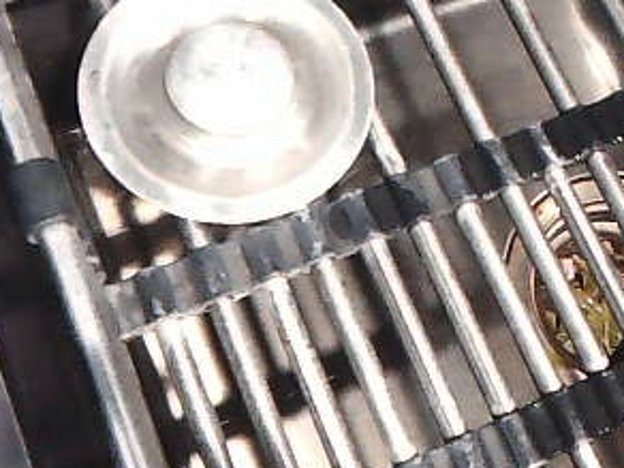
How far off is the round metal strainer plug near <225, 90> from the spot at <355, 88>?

Around 4.0 centimetres, point to point.

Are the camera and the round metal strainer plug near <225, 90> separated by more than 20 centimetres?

yes

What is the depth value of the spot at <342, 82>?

Around 29.6 centimetres.

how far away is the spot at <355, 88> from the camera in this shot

Estimated at 29.7 centimetres.

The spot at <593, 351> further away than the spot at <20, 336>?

yes

